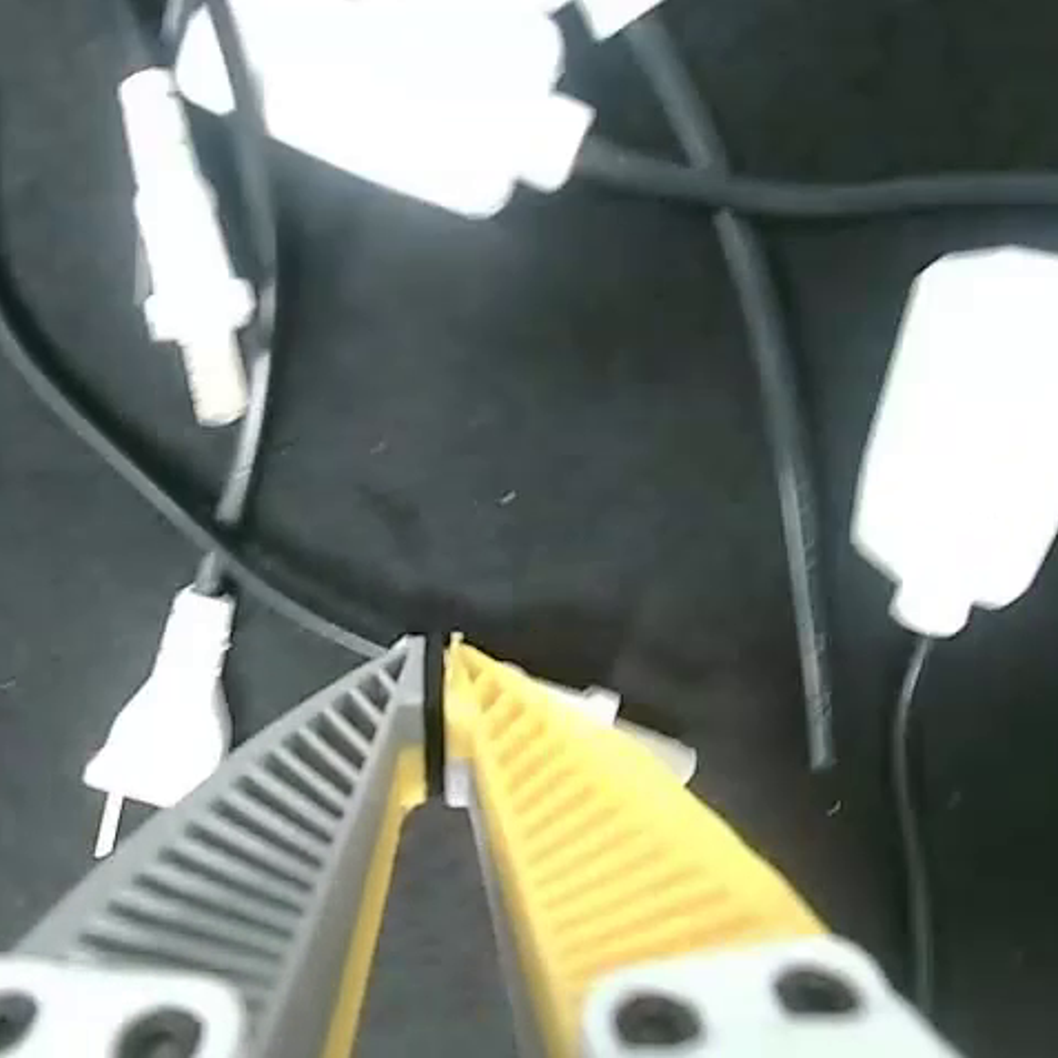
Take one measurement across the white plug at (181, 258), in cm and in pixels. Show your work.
True span ≈ 5.8 cm
Edges: (118, 89), (239, 415)
Span in the image = √((239 - 118)² + (415 - 89)²) = 348 px
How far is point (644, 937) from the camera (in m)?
0.08
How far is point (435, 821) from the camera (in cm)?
19.2
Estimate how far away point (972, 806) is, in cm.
18.7
